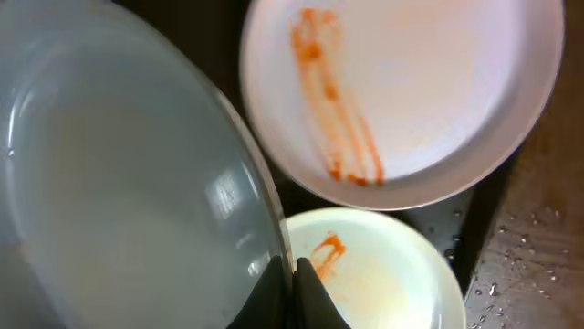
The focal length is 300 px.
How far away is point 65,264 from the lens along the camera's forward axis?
0.441 ft

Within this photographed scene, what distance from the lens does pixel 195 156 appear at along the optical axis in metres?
0.10

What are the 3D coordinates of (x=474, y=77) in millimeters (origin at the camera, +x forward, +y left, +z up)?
(197, -125, 58)

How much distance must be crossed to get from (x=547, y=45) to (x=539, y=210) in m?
0.12

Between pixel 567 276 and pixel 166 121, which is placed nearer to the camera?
pixel 166 121

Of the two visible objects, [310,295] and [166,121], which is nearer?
[310,295]

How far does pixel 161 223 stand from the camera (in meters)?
0.12

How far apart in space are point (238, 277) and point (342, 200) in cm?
11.8

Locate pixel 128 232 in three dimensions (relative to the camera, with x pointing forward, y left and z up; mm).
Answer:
(122, 67, -29)

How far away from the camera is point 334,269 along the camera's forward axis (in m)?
0.24

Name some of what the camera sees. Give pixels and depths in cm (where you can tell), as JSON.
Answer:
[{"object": "clean plate", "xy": [119, 183]}, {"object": "smeared plate", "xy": [383, 273], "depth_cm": 23.5}, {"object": "streaked plate", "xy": [411, 82], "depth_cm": 20.3}]

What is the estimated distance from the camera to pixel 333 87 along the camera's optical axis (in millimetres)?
207

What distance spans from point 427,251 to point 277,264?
16.9 cm

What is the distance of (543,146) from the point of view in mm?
216

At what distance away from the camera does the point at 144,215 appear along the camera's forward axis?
118 millimetres

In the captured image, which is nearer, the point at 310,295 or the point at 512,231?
the point at 310,295

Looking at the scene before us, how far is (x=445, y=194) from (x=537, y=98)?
8.0 cm

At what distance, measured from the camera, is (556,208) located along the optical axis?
22.3cm
